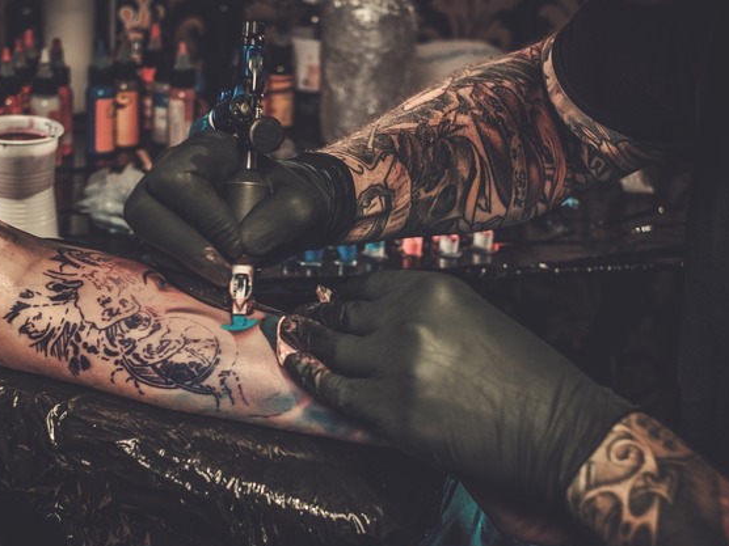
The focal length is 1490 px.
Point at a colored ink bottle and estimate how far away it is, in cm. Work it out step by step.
Position in the image: (100, 108)
Endpoints: (100, 41), (100, 164)
Span in pixels = 164 - 41 = 123 px
Physical span ≈ 11.4 cm
Distance from the camera = focal length × physical span / span in pixels = 1490 × 11.4 / 123 = 138.1 cm
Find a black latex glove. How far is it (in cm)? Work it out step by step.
Position in the image: (453, 381)
Endpoints: (300, 310), (591, 449)
Span in pixels = √((591 - 300)² + (449 - 310)²) = 322 px
Physical span ≈ 16.9 cm
Distance from the camera = focal length × physical span / span in pixels = 1490 × 16.9 / 322 = 78.2 cm
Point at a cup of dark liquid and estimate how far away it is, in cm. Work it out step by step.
Position in the image: (20, 170)
Endpoints: (9, 115), (32, 233)
Span in pixels = √((32 - 9)² + (233 - 115)²) = 120 px
Physical span ≈ 9.2 cm
Distance from the camera = focal length × physical span / span in pixels = 1490 × 9.2 / 120 = 114.2 cm
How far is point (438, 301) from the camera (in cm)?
78.4
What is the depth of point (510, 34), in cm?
170.7
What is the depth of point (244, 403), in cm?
88.3
